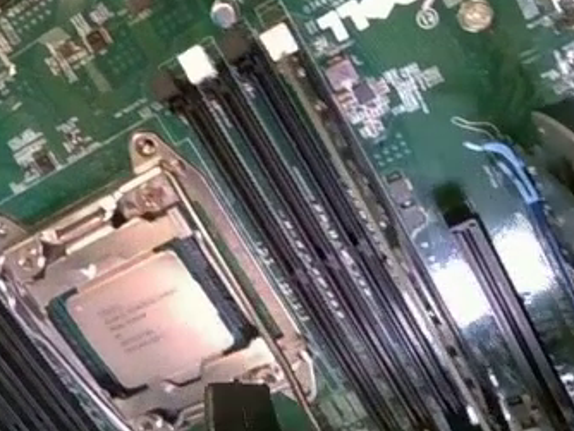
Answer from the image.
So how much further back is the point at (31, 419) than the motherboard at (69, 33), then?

2.0 inches

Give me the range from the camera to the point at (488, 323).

8.4 inches

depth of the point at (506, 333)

8.1 inches

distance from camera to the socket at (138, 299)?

8.0 inches

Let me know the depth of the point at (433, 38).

7.1 inches

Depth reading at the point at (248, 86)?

7.1 inches

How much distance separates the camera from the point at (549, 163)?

6.8 inches

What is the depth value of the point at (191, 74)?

6.5 inches

